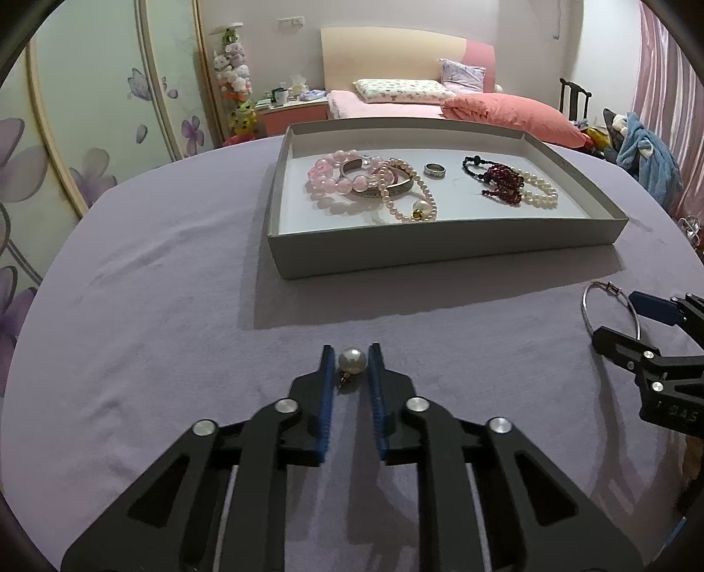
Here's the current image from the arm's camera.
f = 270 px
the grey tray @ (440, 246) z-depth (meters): 0.151
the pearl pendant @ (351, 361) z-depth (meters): 0.116
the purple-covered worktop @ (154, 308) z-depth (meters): 0.147
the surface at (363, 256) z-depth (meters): 0.149
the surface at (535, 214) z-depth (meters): 0.199
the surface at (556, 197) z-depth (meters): 0.208
